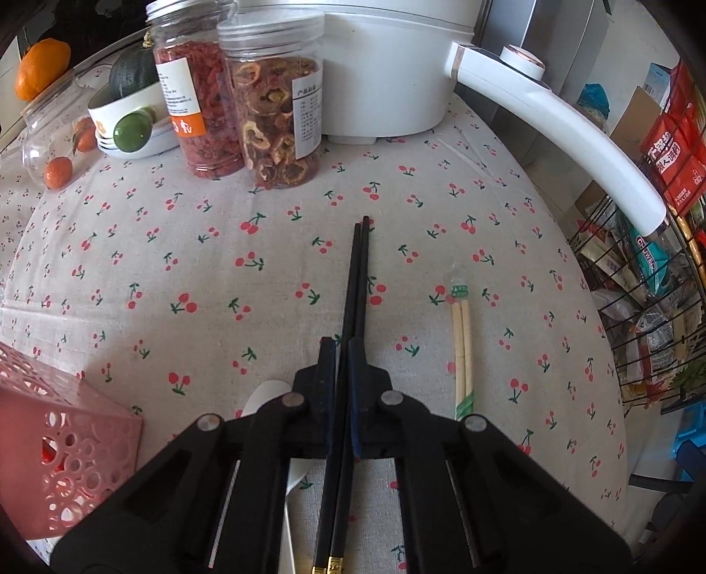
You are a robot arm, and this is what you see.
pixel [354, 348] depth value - 10.9 cm
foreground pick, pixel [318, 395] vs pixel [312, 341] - pixel [318, 395]
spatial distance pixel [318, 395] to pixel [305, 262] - 8.8 cm
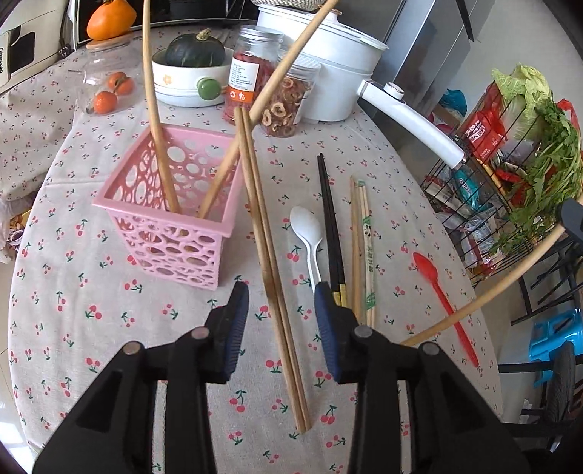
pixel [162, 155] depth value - 12.5 cm
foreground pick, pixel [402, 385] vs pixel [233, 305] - pixel [233, 305]
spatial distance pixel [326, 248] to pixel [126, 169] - 19.3 cm
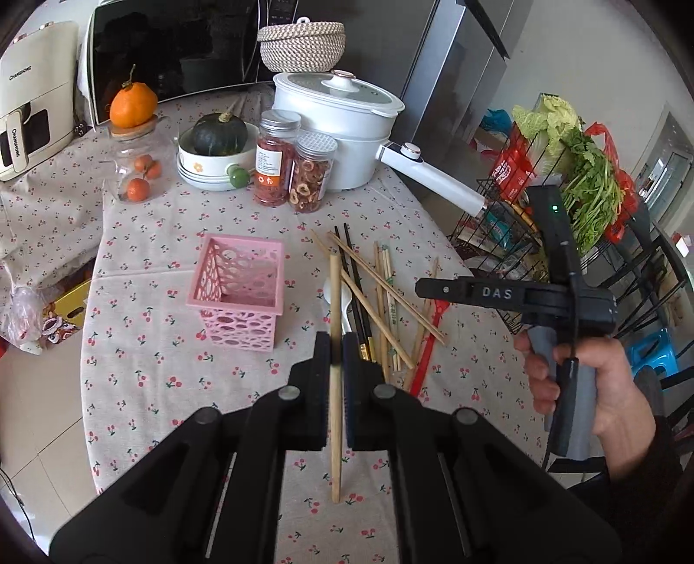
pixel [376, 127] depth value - 37.2 cm
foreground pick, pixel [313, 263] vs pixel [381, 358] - pixel [381, 358]
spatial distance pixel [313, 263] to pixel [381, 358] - 15.5 cm
